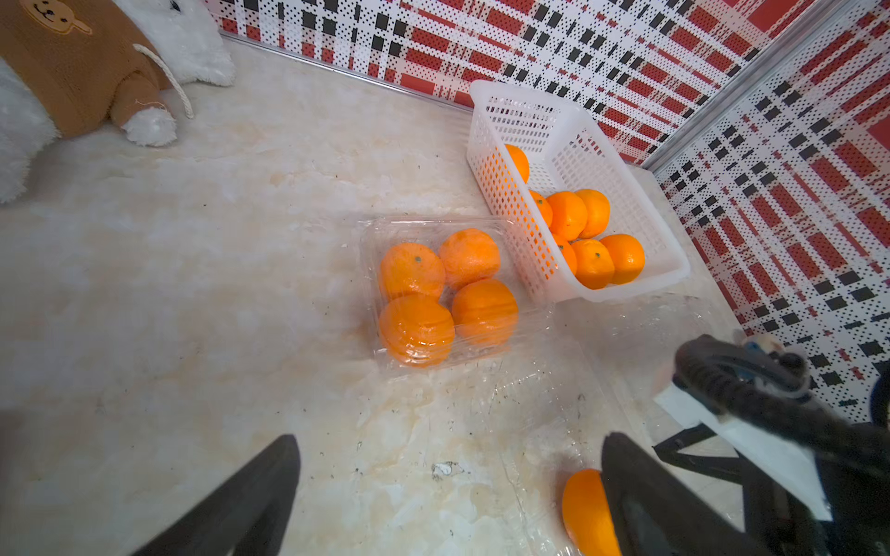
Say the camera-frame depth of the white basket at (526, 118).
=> 545 mm
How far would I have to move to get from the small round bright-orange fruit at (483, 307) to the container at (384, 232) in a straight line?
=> 157 mm
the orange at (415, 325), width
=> 68 mm
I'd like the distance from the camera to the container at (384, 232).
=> 396 mm
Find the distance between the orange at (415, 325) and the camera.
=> 272 mm
